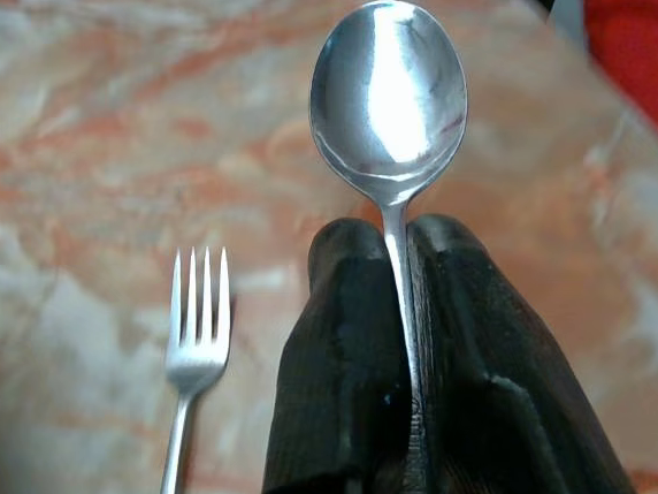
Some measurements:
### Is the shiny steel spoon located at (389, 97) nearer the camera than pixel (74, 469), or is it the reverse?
shiny steel spoon located at (389, 97)

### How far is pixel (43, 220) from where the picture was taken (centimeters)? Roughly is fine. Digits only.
23

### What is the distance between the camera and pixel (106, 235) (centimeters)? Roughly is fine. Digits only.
22

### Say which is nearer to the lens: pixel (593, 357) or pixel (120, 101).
pixel (593, 357)

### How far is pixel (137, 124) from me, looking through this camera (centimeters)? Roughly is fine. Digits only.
27

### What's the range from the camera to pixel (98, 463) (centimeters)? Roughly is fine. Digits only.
15

